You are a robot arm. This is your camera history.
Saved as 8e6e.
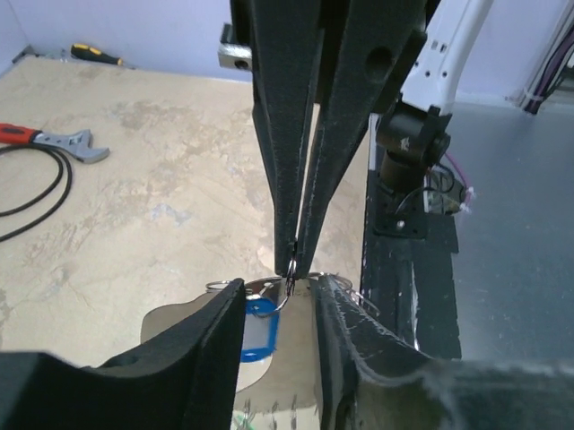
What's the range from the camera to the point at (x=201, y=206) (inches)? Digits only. 21.5
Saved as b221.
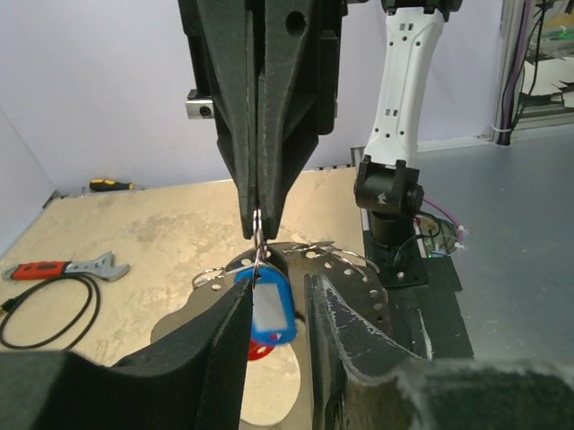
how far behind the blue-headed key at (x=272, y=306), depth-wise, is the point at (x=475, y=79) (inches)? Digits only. 22.3
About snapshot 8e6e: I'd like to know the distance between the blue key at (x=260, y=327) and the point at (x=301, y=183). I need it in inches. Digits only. 2.3
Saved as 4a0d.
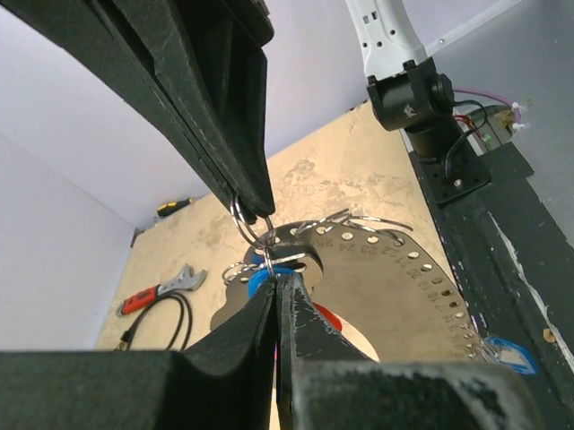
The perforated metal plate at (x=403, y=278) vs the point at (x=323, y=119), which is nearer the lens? perforated metal plate at (x=403, y=278)
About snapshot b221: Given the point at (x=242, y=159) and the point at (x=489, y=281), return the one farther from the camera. point at (x=489, y=281)
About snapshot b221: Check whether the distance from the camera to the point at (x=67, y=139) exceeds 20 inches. yes
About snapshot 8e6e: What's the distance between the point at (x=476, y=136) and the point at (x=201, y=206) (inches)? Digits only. 18.8
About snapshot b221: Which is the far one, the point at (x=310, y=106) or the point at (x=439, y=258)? point at (x=439, y=258)
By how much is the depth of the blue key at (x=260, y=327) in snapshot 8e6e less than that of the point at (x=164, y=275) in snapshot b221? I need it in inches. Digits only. 19.8
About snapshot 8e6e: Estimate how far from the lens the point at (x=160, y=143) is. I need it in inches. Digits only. 24.9
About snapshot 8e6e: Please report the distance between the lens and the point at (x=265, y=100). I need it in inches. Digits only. 4.5
